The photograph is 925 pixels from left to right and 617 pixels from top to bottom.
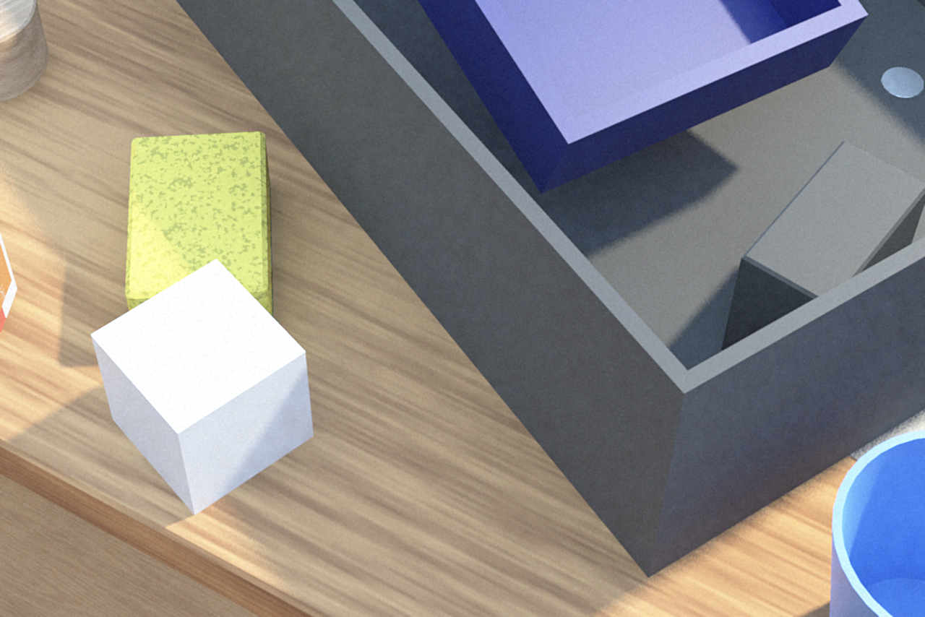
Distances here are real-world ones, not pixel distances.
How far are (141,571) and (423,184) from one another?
0.74 meters

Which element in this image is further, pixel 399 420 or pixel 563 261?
pixel 399 420

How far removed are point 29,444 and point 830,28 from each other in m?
0.35

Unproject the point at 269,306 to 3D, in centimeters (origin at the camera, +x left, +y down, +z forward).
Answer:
(7.7, -0.1, 71.0)

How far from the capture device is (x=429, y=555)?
2.178ft

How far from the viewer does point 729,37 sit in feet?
2.42

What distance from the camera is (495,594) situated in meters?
0.65

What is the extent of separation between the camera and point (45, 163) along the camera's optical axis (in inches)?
30.72

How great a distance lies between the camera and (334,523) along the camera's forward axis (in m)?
0.67

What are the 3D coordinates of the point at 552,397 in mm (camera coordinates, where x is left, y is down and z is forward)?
(-33, 33, 660)

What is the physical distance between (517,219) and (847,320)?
0.12 m

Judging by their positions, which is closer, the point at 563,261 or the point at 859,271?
the point at 563,261

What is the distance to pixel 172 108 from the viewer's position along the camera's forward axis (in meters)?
0.80

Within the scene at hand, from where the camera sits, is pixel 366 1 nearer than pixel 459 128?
No

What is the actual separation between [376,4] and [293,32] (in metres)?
0.12

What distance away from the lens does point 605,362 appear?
0.60 metres

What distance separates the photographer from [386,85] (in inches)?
26.07
